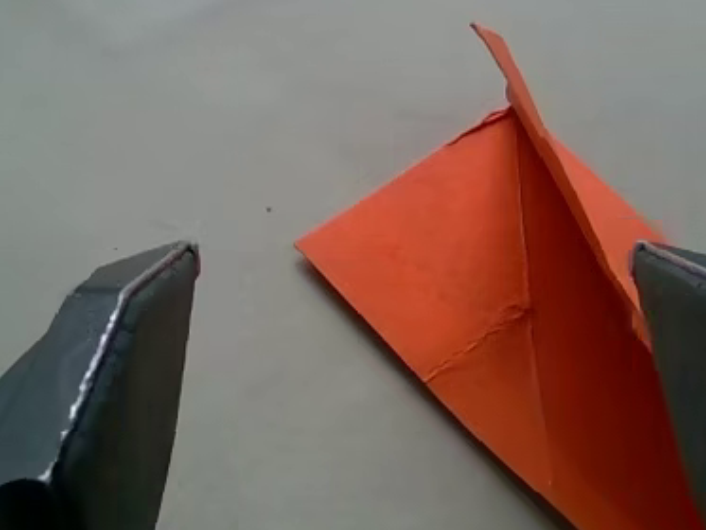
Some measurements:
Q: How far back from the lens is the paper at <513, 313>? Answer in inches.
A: Close to 5.0 in.
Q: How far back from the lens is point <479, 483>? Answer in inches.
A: Close to 5.1 in.
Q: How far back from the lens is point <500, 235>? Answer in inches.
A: Close to 6.0 in.
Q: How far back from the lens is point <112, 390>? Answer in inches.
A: Close to 2.5 in.
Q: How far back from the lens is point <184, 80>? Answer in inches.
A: Close to 6.7 in.
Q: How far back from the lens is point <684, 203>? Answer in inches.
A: Close to 6.6 in.
